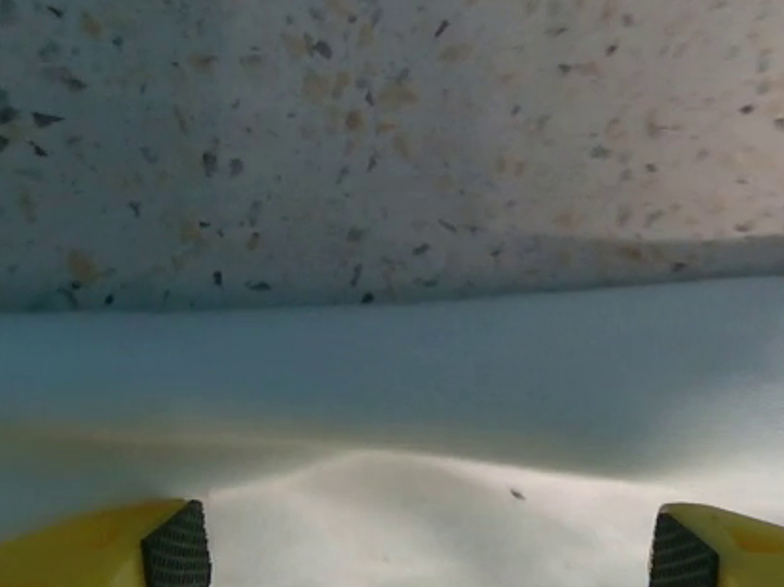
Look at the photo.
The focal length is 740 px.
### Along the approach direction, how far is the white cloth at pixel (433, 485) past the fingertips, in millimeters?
10 millimeters.

